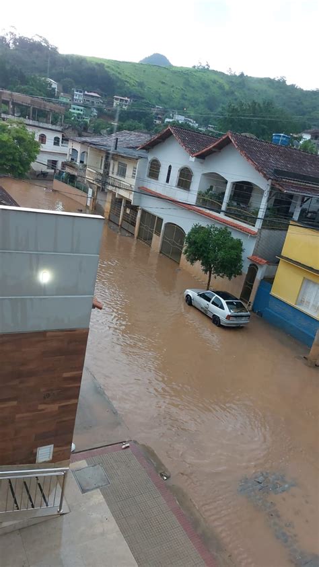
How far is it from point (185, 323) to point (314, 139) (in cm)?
5753

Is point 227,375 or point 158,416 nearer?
point 158,416

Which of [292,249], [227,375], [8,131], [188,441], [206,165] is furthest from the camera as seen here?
[8,131]

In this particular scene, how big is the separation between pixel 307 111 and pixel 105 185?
67.9 meters

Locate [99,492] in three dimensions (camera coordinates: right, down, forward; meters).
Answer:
(-1.08, 3.75, 6.86)

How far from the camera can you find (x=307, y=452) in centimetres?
920

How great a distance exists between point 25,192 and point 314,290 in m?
27.1

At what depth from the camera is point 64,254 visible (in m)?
4.98

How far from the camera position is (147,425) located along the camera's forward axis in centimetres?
911

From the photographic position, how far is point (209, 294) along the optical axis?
15.6m

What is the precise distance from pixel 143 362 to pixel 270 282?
803 centimetres

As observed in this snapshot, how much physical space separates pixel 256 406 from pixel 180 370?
2459 millimetres

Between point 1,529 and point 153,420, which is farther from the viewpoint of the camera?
point 153,420

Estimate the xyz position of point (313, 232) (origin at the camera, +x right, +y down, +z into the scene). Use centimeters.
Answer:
(579, -193, 1437)

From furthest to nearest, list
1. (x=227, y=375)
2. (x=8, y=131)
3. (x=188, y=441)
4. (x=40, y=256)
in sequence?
(x=8, y=131)
(x=227, y=375)
(x=188, y=441)
(x=40, y=256)

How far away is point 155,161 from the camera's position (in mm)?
24281

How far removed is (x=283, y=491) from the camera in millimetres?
7961

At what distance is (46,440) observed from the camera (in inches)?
226

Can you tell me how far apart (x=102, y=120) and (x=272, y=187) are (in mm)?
50531

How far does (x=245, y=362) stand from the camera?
1292 cm

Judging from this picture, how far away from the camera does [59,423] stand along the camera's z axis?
18.9 feet

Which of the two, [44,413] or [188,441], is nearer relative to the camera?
[44,413]

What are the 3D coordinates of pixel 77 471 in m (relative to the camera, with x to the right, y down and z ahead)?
(-1.56, 3.59, 7.27)
